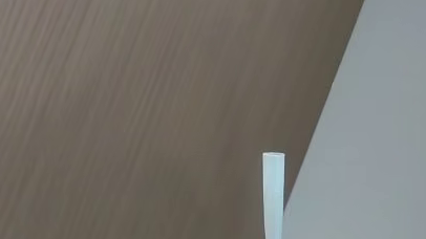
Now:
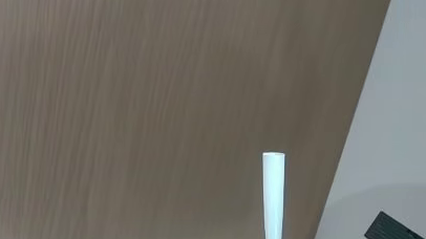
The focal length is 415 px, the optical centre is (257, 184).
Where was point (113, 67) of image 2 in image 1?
[40, 179]
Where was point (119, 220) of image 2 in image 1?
out of view
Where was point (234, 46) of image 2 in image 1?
[169, 162]
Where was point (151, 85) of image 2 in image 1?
[78, 197]
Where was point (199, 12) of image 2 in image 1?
[138, 130]
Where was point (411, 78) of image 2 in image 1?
[332, 197]
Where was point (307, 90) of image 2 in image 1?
[236, 203]
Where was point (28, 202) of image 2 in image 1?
out of view
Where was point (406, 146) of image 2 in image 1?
out of view
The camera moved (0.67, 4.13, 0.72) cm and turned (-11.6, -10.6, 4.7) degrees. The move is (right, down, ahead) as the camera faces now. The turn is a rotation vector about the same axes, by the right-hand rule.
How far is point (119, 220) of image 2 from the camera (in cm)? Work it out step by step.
In image 1: out of view, so can't triangulate
Depth ≈ 46.4 cm
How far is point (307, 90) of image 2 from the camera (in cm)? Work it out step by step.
In image 1: (236, 203)
Lens distortion: small
Corrected for the turn = (236, 203) rotated by (11.6, 10.6, -4.7) degrees = (312, 117)
Disparity in y = 117 - 90 = 27 px
Pixels from centre = 117 - 184 = -67 px
Depth = (focal length × move down - pixels from centre × move ahead) / disparity = (415 × 4.13 - (-67) × 0.72) / 27 = (1713.95 - (-48.24)) / 27 = 1762.19 / 27 = 65.3 cm
